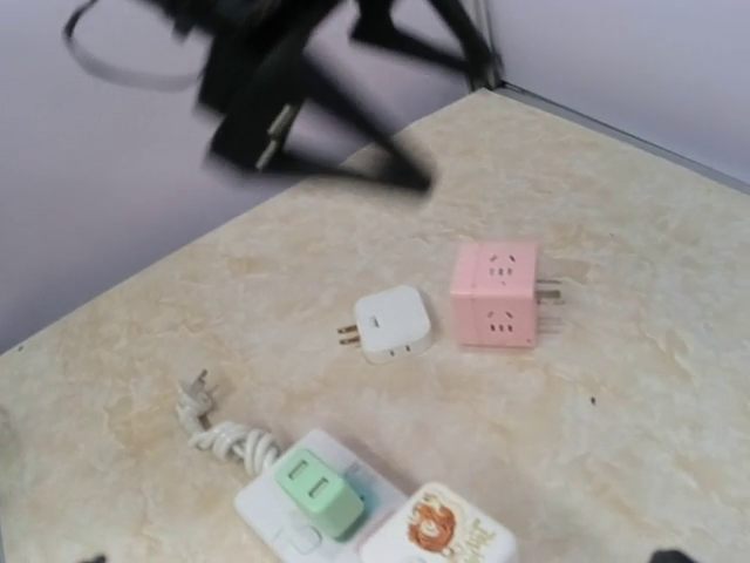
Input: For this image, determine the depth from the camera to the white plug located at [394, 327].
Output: 46.7 centimeters
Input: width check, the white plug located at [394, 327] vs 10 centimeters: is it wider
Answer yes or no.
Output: no
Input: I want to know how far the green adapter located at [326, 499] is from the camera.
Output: 30.2 centimeters
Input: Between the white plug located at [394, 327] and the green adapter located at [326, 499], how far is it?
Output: 18.8 centimeters
